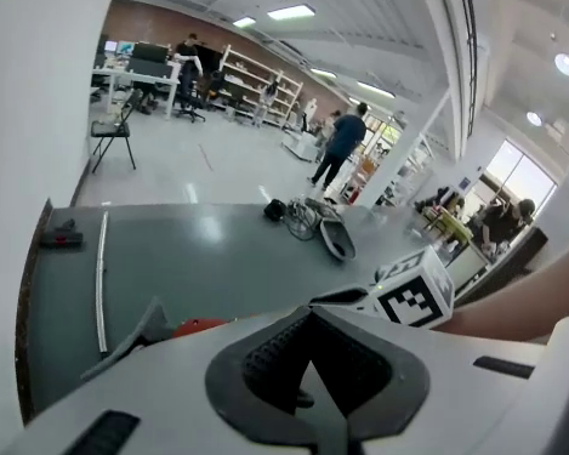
Q1. whats closer to the camera pixel (459, 106) or pixel (459, 229)
A1. pixel (459, 106)

Q2. How far back from pixel (407, 313) is pixel (263, 267) along the optical axis?
A2. approx. 102 cm

Q3. 200 cm — is pixel (340, 55) closer than that to the camera?
A3. no

Q4. please estimate depth for pixel (405, 215)
A4. approx. 413 cm

Q5. Report the depth value at pixel (205, 140).
A5. approx. 307 cm

Q6. Using depth, how far is pixel (459, 106) from pixel (263, 267)?
A6. approx. 437 cm

Q7. Give me the direct distance from pixel (340, 55) to pixel (407, 313).
A7. approx. 544 cm

